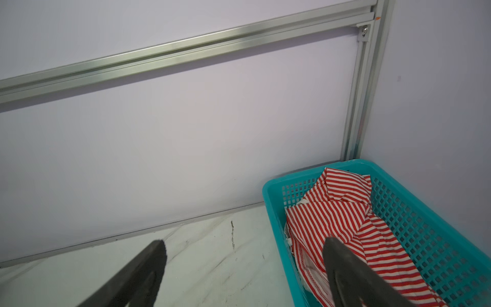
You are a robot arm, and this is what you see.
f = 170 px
> Which sideways direction is away from the teal basket located at column 442, row 244 for the gripper, left or right? Return JSON.
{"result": "left"}
> Looking across the image horizontally, which side of the striped cloth located at column 333, row 210 are the gripper fingers on? Return JSON.
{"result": "left"}
> Is 28 centimetres of forward travel too little to carry the fingertips to the point where they line up with the striped cloth located at column 333, row 210? Return JSON.
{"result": false}
